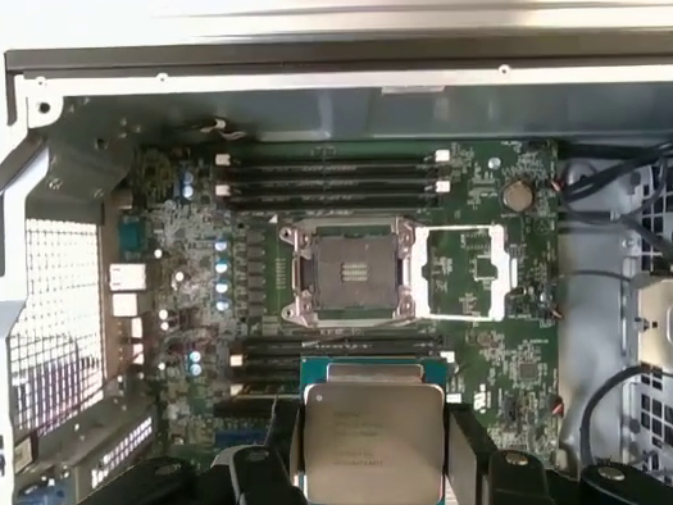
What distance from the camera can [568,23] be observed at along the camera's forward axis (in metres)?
0.21

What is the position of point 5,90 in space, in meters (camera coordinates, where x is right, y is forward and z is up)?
(-0.135, 0.206, 0.066)

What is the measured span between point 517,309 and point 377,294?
10.0cm

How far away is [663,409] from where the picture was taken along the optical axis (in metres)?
0.34

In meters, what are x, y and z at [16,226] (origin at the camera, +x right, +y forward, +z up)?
(-0.143, 0.224, 0.012)

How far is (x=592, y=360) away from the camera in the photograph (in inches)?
14.72

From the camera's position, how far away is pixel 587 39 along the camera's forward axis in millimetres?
205

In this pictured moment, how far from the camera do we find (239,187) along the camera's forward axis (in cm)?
35.1

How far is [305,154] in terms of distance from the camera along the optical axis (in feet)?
1.17

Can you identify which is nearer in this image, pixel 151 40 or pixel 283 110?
pixel 151 40

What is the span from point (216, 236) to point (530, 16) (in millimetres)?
236

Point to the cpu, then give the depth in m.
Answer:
(372,445), 0.154 m

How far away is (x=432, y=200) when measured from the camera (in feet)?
1.16

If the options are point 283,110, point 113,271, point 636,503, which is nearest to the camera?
point 636,503

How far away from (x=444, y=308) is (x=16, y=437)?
261 millimetres

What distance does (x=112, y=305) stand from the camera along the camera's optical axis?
0.33 m

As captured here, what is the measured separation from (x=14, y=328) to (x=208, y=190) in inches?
6.21

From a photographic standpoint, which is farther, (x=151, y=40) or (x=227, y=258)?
(x=227, y=258)
